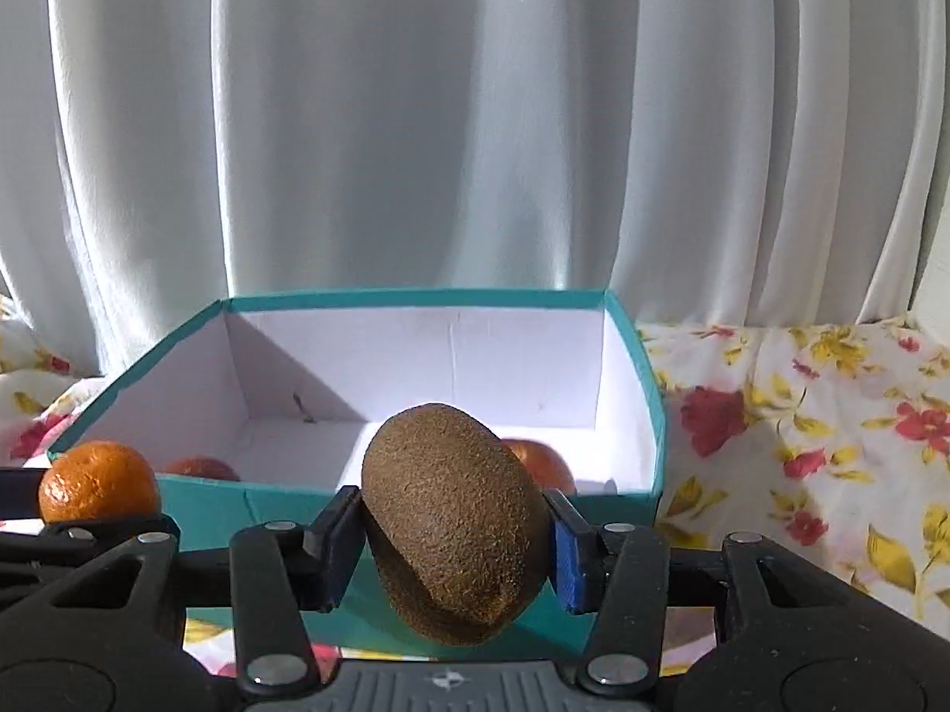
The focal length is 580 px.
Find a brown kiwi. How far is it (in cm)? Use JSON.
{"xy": [454, 522], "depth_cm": 11.4}
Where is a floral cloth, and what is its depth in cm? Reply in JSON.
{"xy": [865, 460], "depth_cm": 33.3}
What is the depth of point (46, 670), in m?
0.046
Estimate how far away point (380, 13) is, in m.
0.391
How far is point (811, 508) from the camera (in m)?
0.306
